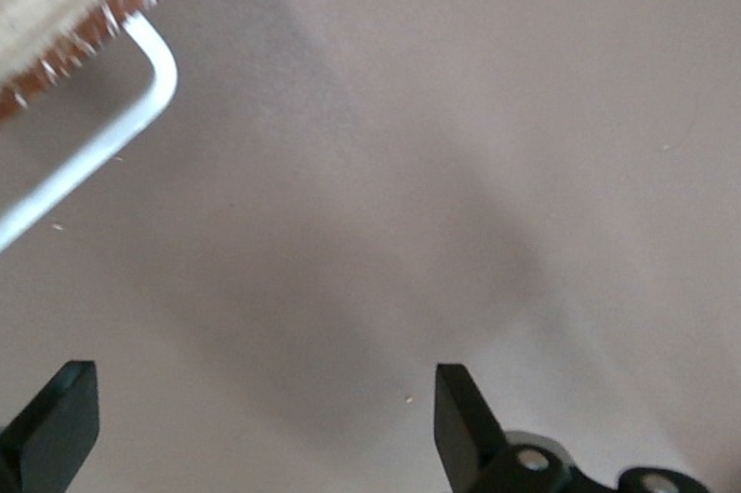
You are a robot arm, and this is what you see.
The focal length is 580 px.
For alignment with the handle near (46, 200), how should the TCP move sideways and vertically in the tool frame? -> Left 14.1 centimeters and up 3.3 centimeters.
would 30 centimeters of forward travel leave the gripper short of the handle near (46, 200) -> No.
